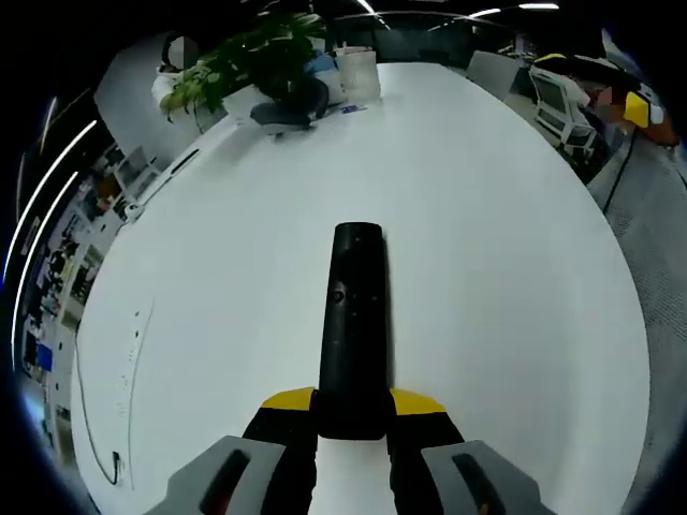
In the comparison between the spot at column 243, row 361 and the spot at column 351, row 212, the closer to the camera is the spot at column 243, row 361.
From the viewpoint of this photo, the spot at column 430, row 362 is 5.1 inches away.
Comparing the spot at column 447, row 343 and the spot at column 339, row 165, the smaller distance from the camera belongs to the spot at column 447, row 343.
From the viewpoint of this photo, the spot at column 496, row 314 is 5.3 inches away.
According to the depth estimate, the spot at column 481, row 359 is 4.8 inches from the camera.
